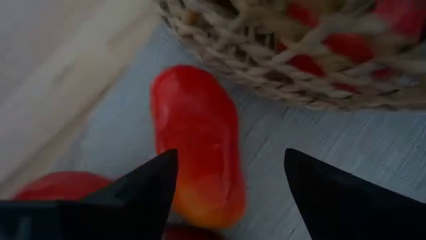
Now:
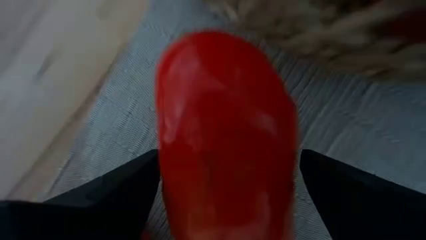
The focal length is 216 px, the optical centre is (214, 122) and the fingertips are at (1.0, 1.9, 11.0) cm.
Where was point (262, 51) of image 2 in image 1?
[216, 79]
